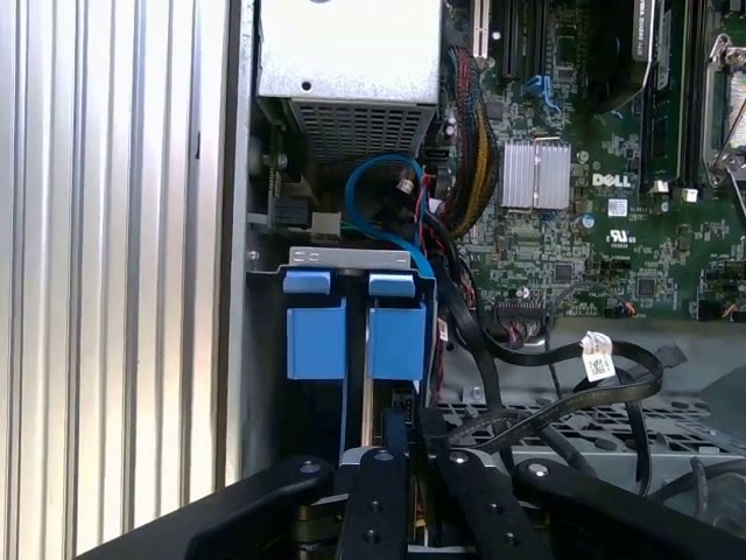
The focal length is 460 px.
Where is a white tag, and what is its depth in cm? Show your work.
Position in the image: (596, 355)
Endpoints: (582, 357), (611, 355)
Size in the image = sqrt((611 - 582)^2 + (357 - 355)^2) = 29 px
Physical size: about 1.2 cm
Distance from the camera = focal length * physical size / size in the image = 460 * 1.2 / 29 = 19.0 cm
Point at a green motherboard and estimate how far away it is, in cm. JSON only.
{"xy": [582, 175], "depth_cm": 30.4}
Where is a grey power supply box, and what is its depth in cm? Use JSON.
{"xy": [350, 47], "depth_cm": 15.7}
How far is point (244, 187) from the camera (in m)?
0.15
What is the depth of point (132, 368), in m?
0.32
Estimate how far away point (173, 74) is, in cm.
32.0
